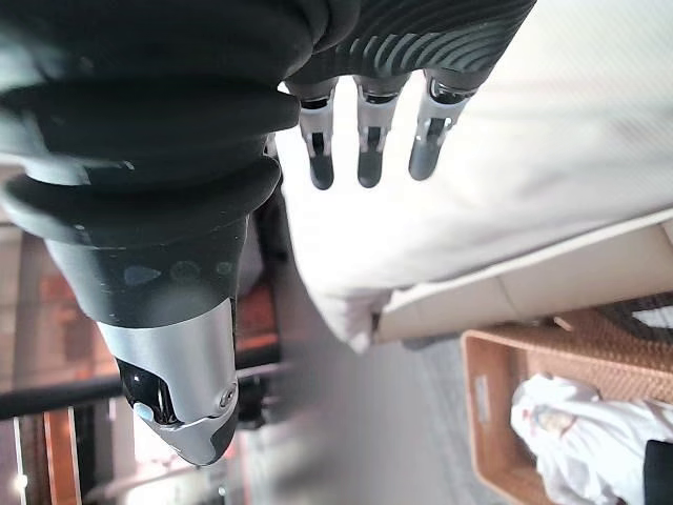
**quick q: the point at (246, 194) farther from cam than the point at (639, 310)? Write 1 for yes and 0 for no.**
0

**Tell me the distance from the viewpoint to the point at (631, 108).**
about 25.8cm

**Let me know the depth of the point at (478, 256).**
about 49.7cm

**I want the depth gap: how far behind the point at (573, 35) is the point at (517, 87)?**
about 4.5cm

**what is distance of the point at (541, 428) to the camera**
about 54.3cm

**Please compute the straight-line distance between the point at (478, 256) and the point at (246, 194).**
about 49.7cm

